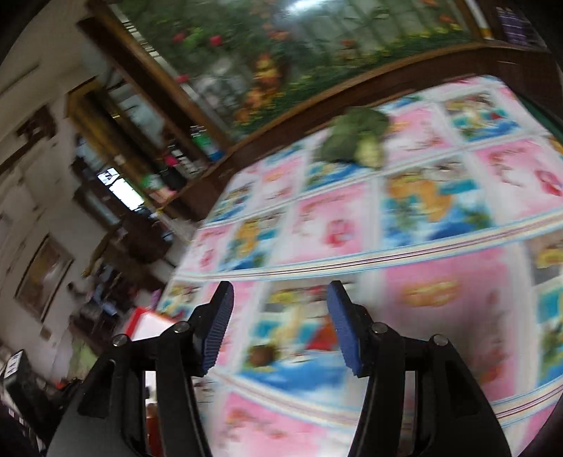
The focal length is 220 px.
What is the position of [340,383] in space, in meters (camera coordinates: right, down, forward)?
(0.048, 0.124, 0.137)

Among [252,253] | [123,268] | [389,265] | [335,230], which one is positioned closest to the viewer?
[389,265]

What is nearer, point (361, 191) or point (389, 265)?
point (389, 265)

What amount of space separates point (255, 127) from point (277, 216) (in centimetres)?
111.0

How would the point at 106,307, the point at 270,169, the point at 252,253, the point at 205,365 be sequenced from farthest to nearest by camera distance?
the point at 106,307, the point at 270,169, the point at 252,253, the point at 205,365

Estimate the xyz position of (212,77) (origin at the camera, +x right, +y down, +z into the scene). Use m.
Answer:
(-0.433, -0.964, 1.089)

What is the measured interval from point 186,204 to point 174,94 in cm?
119.9

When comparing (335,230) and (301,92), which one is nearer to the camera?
(335,230)

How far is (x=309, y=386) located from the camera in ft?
0.493

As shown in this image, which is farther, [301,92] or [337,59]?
[301,92]

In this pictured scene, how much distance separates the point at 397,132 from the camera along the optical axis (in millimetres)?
311

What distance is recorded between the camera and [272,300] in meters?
0.250

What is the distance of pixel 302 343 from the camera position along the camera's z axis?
7.33 inches

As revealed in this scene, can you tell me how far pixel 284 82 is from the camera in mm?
1043

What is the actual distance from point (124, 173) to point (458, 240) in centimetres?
255.6

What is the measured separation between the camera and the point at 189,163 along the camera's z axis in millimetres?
1740

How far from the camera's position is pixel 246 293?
0.288 m

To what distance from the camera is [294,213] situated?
0.348m

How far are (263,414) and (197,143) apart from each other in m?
1.570

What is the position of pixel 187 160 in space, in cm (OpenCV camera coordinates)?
(-83.1, -60.1, 172.8)

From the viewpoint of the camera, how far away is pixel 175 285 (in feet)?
1.407

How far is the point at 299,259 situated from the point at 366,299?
109mm

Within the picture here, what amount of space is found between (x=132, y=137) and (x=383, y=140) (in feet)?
7.759
